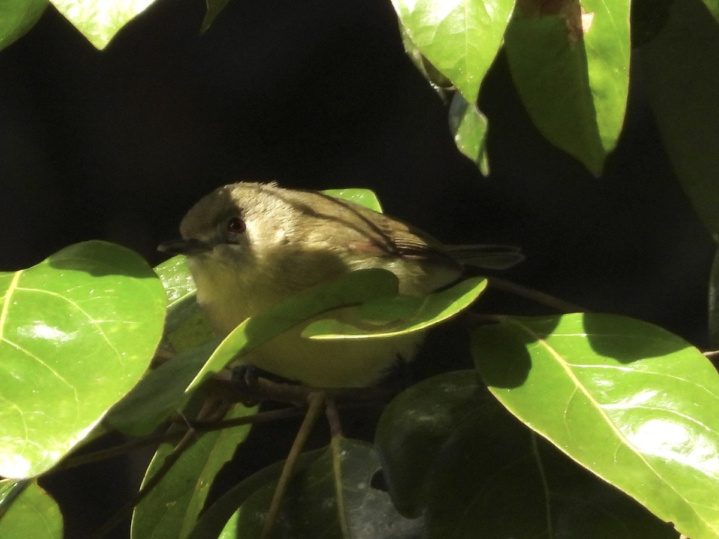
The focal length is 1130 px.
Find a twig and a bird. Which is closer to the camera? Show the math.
Twig: at (536, 296), depth ≈ 29.9 cm
Bird: at (305, 256), depth ≈ 33.7 cm
Comparison: 29.9 < 33.7
Closer: twig
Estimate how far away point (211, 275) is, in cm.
33.5
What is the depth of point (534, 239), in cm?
47.0
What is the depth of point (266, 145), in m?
0.474
